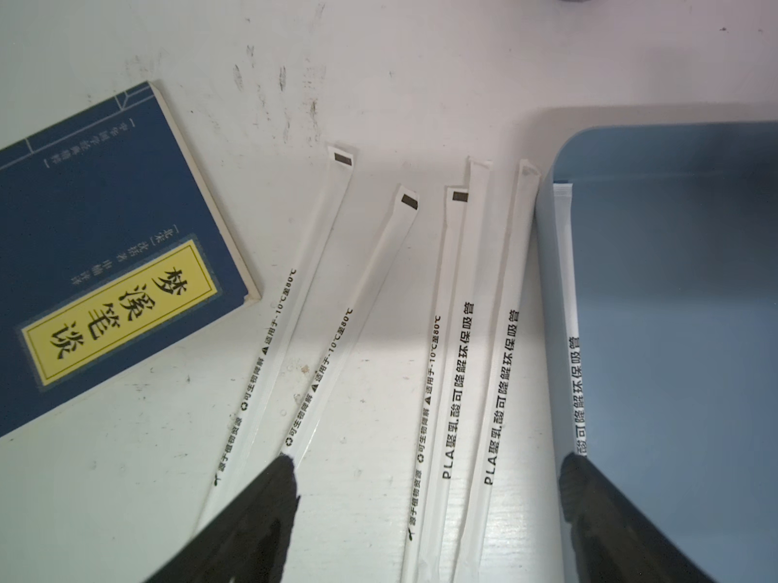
Looking at the image, how far left or right of the fingertips is the dark blue book located at (92, 253)?
A: right by 18.0 centimetres B: left by 18.0 centimetres
B
Given the wrist camera frame, should the end effector be moved up or down to point directly at the dark blue book located at (92, 253)?
A: up B: down
A
Looking down the gripper's axis, how far ahead of the tips is the dark blue book located at (92, 253)?
A: 4.6 centimetres B: 9.7 centimetres
B
